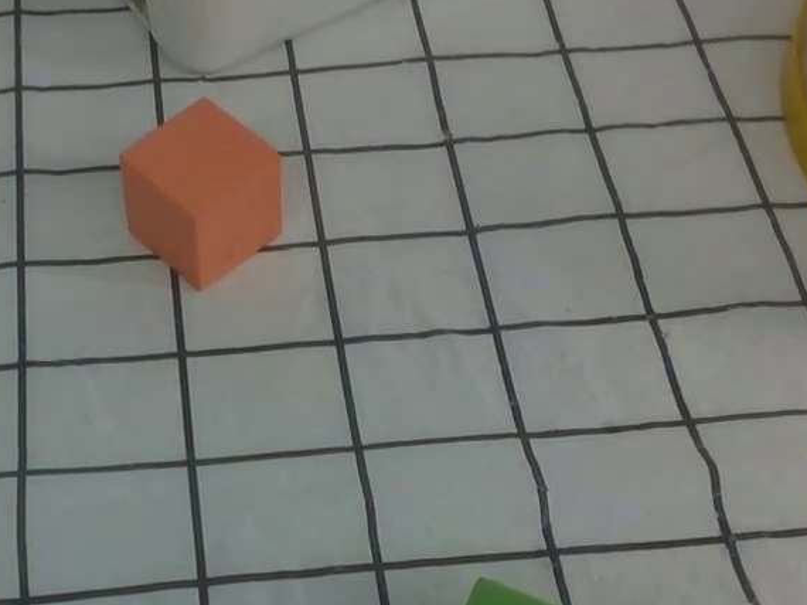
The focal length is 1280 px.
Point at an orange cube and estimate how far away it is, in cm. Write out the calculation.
Position in the image: (200, 170)
Edges: (138, 239), (268, 144)
Span in the image = sqrt((268 - 138)^2 + (239 - 144)^2) = 161 px
Real span: about 5.0 cm
Distance = focal length * real span / span in the image = 1280 * 5.0 / 161 = 39.8 cm
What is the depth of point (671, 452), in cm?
36.6
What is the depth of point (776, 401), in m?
0.375
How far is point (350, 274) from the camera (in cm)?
40.3
